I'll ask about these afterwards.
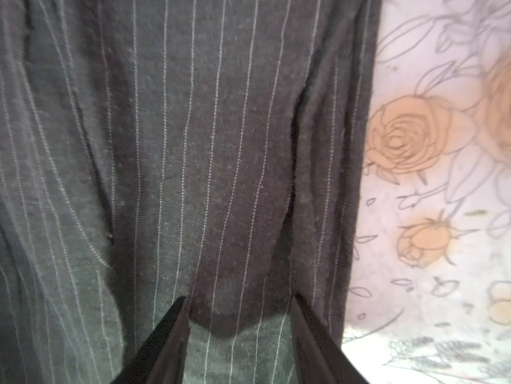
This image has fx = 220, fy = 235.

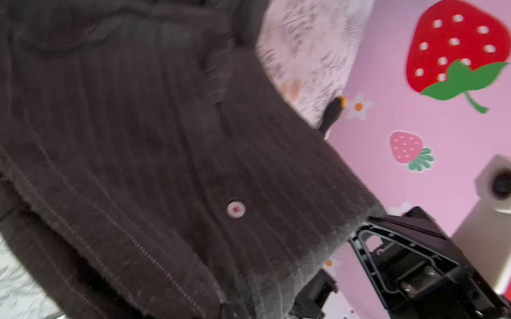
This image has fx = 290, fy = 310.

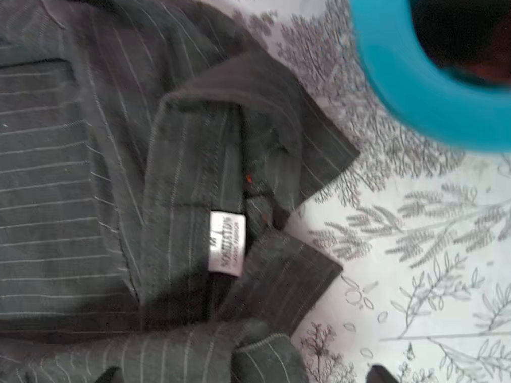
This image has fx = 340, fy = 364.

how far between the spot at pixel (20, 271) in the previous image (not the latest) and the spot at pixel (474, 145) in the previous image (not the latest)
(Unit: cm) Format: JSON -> {"value_cm": 73.6}
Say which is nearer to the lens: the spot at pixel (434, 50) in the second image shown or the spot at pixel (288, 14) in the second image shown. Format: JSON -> {"value": "spot at pixel (288, 14) in the second image shown"}
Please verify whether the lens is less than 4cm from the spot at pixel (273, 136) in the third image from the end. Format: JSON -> {"value": false}
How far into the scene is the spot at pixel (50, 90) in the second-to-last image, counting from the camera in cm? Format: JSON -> {"value_cm": 14.9}
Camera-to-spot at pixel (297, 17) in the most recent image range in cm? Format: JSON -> {"value_cm": 19.9}
